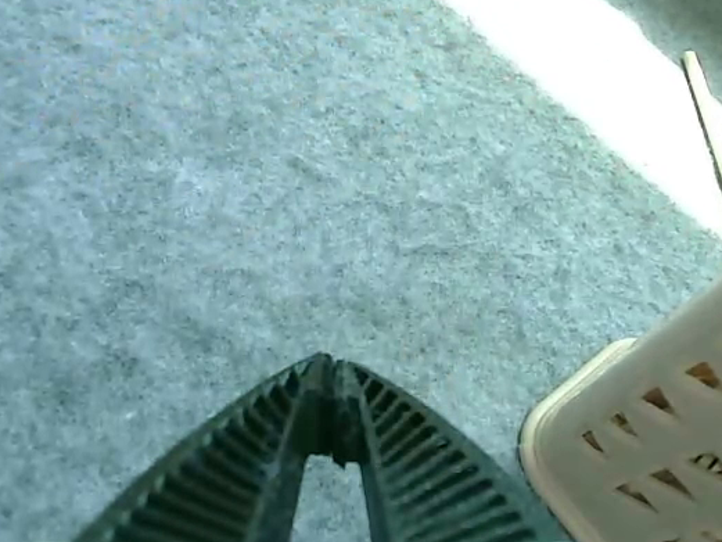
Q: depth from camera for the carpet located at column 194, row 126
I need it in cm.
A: around 22.9 cm
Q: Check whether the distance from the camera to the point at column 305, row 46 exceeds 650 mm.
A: no
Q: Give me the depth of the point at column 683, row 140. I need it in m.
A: around 0.281 m
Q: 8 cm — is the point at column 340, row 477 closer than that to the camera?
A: no
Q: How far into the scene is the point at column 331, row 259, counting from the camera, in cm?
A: around 21.1 cm
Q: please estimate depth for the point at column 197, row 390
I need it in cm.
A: around 18.1 cm
